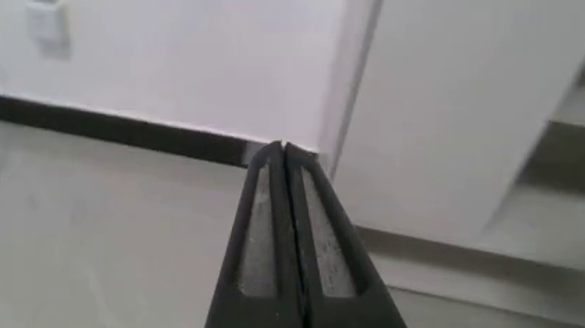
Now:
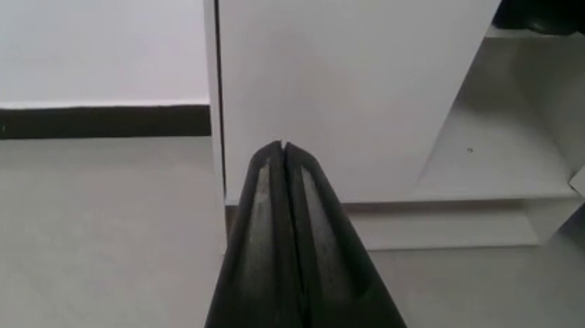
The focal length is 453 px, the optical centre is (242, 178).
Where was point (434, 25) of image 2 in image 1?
[519, 100]
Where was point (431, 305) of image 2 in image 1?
out of view
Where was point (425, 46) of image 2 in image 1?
[511, 115]
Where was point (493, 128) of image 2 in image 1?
[556, 210]
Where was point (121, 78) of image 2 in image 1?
[249, 115]
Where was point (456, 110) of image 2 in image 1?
[524, 190]
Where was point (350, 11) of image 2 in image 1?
[460, 79]
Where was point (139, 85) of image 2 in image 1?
[261, 123]
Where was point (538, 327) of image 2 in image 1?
out of view
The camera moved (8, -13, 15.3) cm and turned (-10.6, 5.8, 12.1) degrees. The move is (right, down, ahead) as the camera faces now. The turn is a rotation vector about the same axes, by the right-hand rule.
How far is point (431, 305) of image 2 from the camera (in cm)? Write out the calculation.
In image 1: out of view, so can't triangulate
Depth by eye: about 68.8 cm
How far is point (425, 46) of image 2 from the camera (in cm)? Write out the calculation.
In image 1: (511, 115)
Lens distortion: small
With the camera's turn undone = (511, 115) rotated by (10.6, -5.8, -12.1) degrees = (437, -19)
Parallax in y = -19 - 46 = -65 px
Pixels from centre = -19 - 178 = -197 px
Depth = (focal length * move down - pixels from centre * move ahead) / parallax = (453 * (-13) - (-197) * 15.3) / (-65) = (-5889 - (-3014.1)) / (-65) = -2874.9 / (-65) = 44.2 cm
